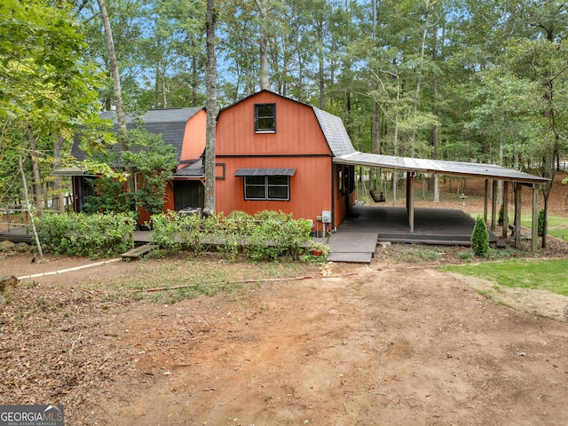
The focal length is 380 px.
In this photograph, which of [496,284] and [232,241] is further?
[232,241]

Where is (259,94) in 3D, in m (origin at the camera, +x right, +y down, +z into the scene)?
(-0.86, -4.18, 13.34)

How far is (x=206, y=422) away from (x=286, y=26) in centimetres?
2250

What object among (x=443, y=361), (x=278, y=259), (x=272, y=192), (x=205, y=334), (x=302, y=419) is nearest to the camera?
(x=302, y=419)

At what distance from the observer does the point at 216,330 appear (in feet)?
18.7

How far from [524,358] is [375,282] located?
3569mm

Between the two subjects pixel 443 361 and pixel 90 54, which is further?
pixel 90 54

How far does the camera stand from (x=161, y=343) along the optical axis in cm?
522

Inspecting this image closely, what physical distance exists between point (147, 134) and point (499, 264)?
1213 centimetres

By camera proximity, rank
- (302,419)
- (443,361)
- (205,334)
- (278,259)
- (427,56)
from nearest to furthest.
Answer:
(302,419)
(443,361)
(205,334)
(278,259)
(427,56)

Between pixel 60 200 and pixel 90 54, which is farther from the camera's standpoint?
pixel 90 54

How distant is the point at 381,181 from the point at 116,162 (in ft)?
65.3

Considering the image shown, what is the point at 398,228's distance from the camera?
43.3 feet

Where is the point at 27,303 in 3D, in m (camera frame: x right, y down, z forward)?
(-4.23, 1.50, 6.25)

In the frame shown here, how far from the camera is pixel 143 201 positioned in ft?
45.1

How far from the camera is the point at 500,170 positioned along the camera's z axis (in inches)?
505

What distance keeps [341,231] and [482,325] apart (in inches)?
297

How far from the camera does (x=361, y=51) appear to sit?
2236cm

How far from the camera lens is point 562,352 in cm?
485

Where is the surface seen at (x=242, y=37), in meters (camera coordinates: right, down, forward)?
(-2.92, -12.39, 26.73)

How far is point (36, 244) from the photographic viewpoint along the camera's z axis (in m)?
11.9

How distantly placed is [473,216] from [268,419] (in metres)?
16.2

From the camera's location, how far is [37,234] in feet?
40.5
